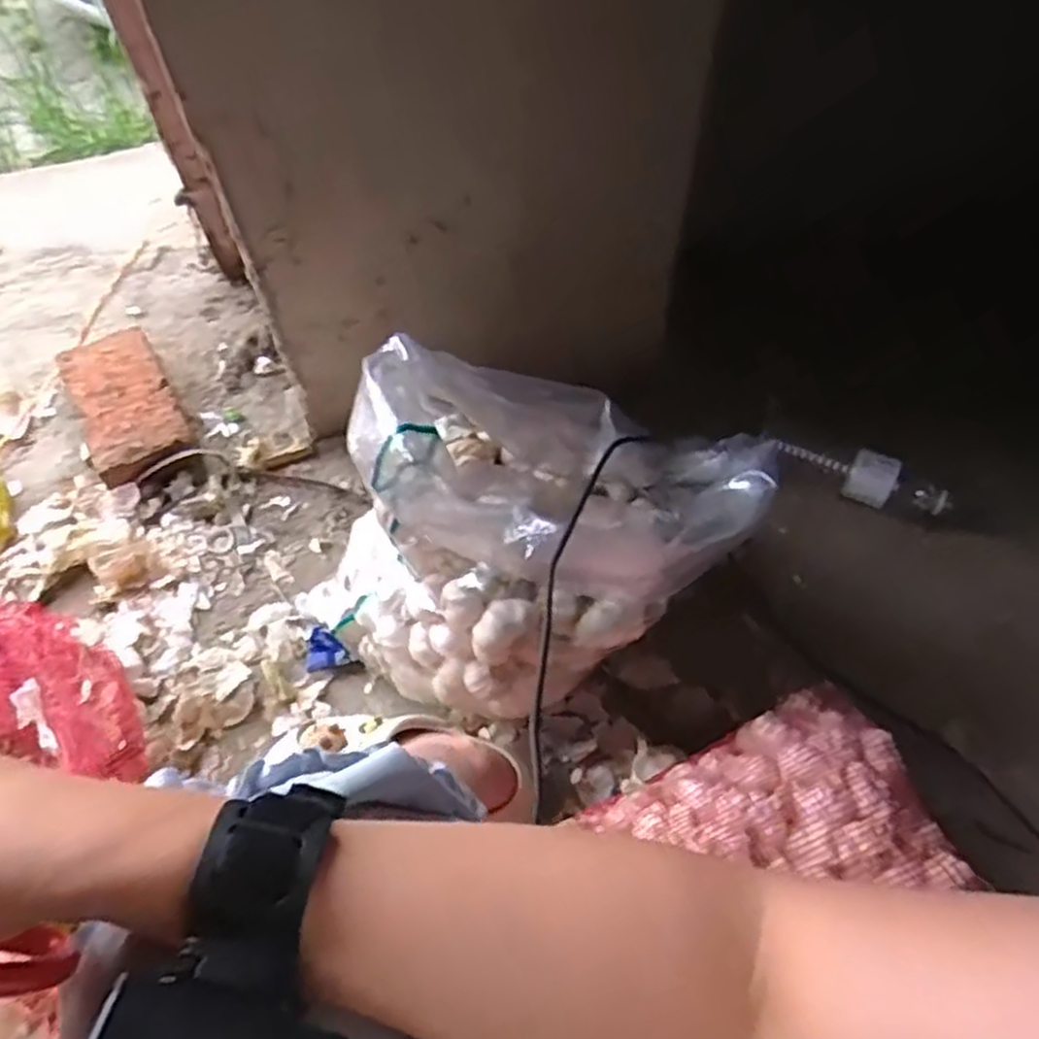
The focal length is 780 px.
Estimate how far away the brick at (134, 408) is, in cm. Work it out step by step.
Endpoints: (84, 344), (136, 479)
Physical size ≈ 17.9 cm
Apparent size = √((136 − 84)² + (479 − 344)²) = 145 px
Depth = focal length × physical size ÷ apparent size = 780 × 17.9 ÷ 145 = 96.3 cm
